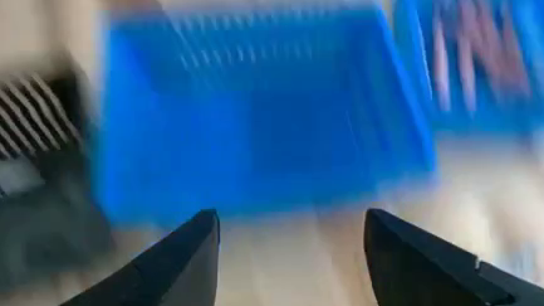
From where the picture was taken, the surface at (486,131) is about 0.241 m away.
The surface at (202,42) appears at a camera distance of 0.242 m.
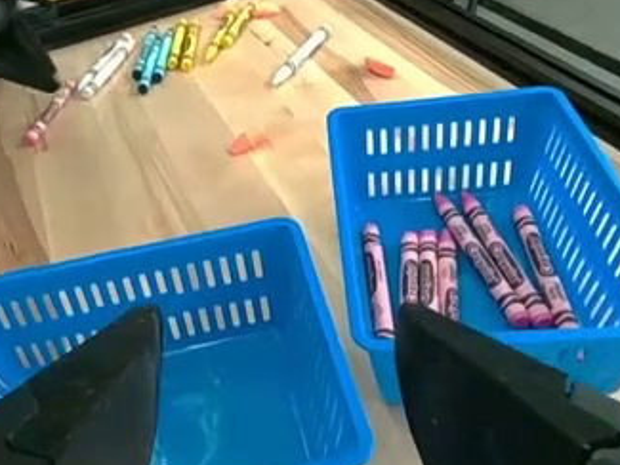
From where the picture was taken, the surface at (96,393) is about 0.068 m away.
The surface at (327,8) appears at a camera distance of 0.549 m.
